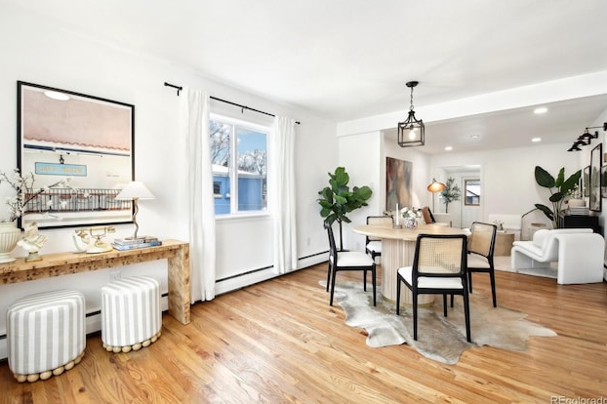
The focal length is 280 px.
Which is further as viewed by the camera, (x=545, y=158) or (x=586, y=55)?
(x=545, y=158)

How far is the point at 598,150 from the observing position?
4.65 meters

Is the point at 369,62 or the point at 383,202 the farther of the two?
the point at 383,202

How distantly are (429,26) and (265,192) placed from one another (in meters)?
2.89

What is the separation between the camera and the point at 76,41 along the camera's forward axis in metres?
2.43

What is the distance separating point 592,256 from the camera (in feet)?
12.8

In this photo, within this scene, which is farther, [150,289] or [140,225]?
[140,225]

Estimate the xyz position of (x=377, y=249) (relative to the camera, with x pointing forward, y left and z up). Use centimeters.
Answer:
(376, -99, -63)

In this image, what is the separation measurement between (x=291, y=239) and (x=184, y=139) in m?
2.16

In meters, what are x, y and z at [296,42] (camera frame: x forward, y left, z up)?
(2.57, 0.07, 1.47)

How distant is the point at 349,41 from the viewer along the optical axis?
2.55 metres

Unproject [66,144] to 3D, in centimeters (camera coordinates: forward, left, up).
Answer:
(237, 201, 49)

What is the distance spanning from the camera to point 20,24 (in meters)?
2.16

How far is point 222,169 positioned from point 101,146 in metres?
1.40

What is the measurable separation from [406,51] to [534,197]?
22.7 ft

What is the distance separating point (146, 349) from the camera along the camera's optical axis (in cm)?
226

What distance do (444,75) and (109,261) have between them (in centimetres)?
392

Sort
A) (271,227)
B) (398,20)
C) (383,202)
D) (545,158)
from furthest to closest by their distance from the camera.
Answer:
(545,158) → (383,202) → (271,227) → (398,20)

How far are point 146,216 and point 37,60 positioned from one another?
60.0 inches

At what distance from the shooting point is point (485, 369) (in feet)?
6.59

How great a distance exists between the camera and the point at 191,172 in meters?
3.14

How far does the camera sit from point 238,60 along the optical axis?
292 centimetres

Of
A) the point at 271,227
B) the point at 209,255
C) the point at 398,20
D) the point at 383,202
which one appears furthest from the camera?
the point at 383,202
